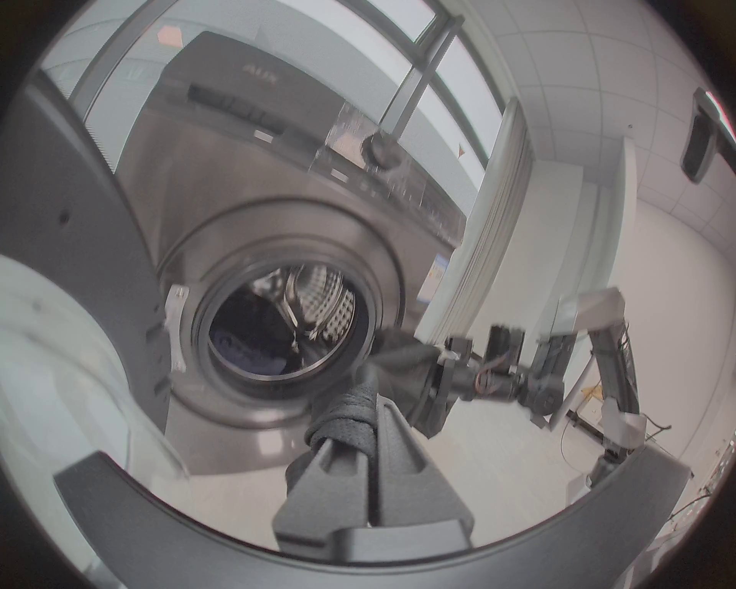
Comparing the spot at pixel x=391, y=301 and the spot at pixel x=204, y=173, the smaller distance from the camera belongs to the spot at pixel x=204, y=173.
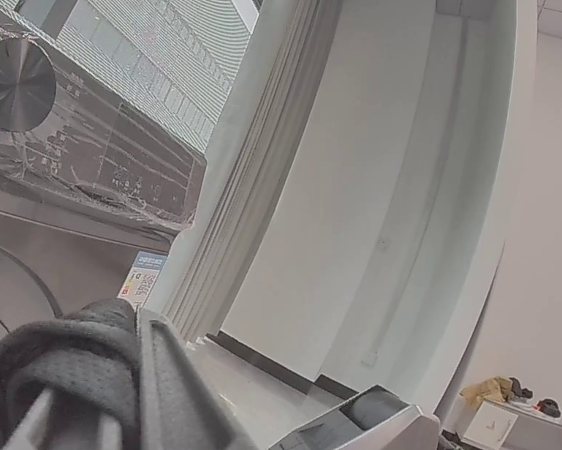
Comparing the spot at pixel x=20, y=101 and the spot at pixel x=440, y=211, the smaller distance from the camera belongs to the spot at pixel x=20, y=101.
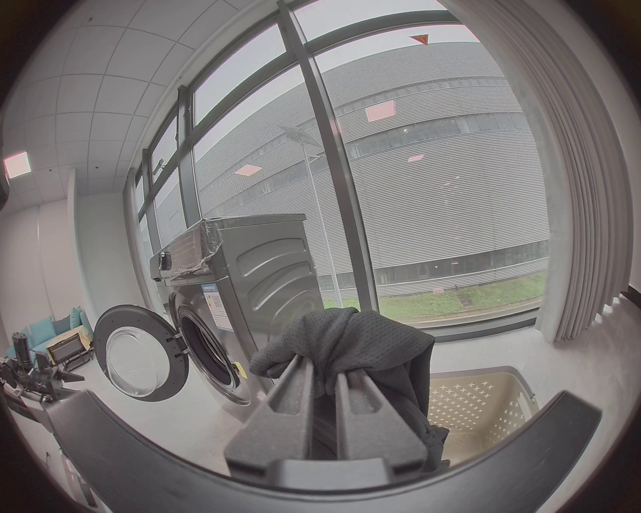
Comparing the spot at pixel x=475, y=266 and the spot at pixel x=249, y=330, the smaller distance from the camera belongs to the spot at pixel x=249, y=330.
